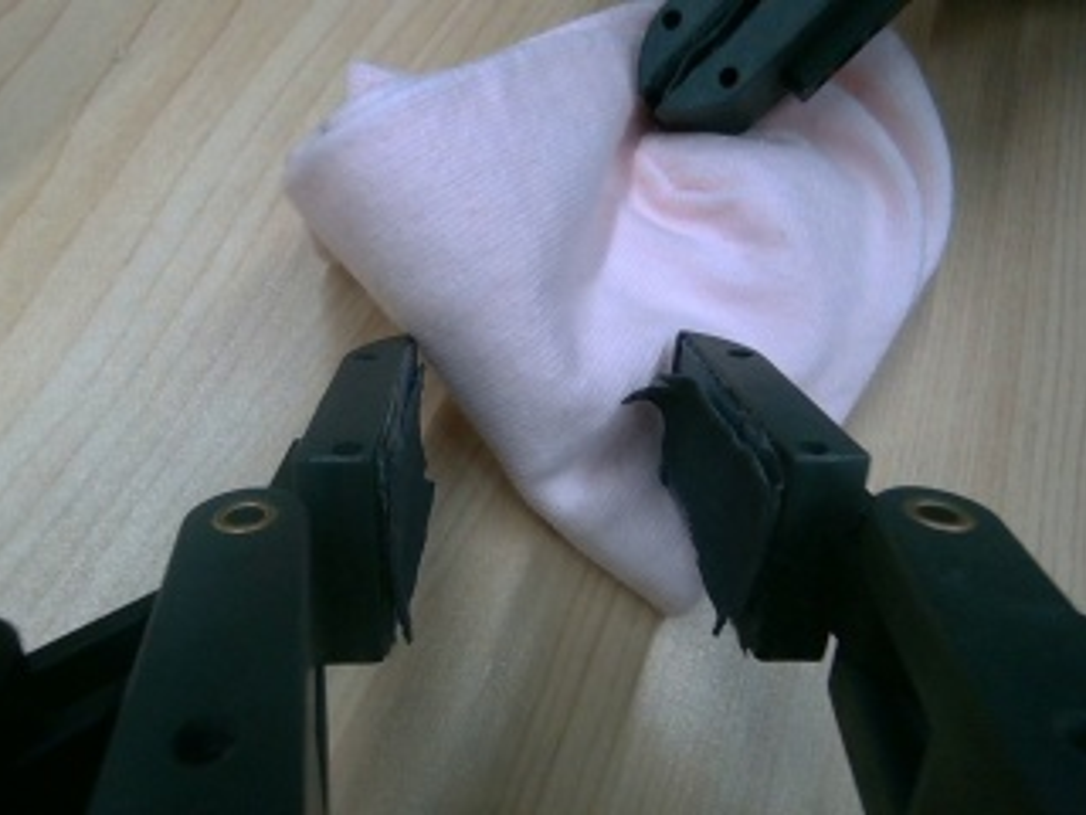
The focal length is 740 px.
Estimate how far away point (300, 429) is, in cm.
11.2
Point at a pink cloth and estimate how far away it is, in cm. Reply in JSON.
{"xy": [554, 232], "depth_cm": 9.3}
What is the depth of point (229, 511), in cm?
6.7
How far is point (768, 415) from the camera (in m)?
0.073
